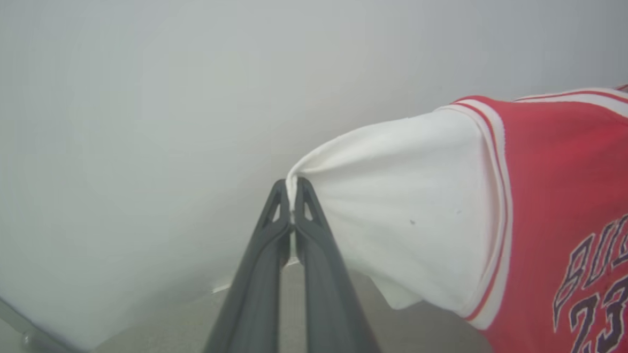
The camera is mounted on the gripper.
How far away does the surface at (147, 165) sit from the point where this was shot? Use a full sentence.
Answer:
The surface at (147, 165) lies at roughly 45.5 cm from the camera.
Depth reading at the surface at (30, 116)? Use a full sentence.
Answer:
The z-distance from the camera to the surface at (30, 116) is 36.9 cm.
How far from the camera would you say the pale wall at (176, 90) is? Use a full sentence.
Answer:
From the look of it, the pale wall at (176, 90) is 41.0 cm from the camera.
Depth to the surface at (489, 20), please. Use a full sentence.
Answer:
The surface at (489, 20) sits 49.7 cm from the camera.
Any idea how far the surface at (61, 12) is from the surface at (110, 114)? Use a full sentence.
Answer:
distance from the surface at (61, 12) to the surface at (110, 114) is roughly 15.0 cm
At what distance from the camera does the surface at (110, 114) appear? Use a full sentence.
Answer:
The estimated depth of the surface at (110, 114) from the camera is 40.0 cm.
